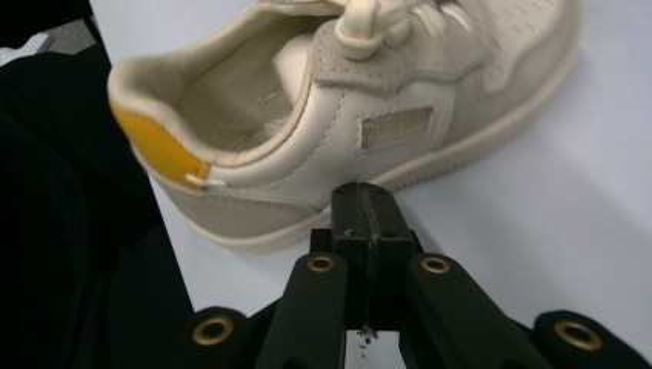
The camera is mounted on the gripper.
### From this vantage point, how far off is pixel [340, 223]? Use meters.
Roughly 0.081 meters

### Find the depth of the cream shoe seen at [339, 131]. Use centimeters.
Roughly 10.6 centimeters

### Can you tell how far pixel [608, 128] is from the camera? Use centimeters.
Roughly 12.5 centimeters

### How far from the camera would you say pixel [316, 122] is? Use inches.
Roughly 4.0 inches

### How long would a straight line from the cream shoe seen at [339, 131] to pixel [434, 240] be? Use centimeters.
Roughly 5.4 centimeters

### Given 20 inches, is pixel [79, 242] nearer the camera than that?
Yep

